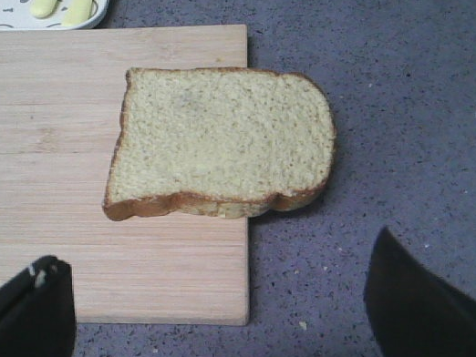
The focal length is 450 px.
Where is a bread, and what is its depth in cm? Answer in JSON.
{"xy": [227, 142], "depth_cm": 28.5}
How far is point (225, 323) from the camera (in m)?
0.249
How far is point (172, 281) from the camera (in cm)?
25.5
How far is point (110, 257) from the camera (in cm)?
26.7
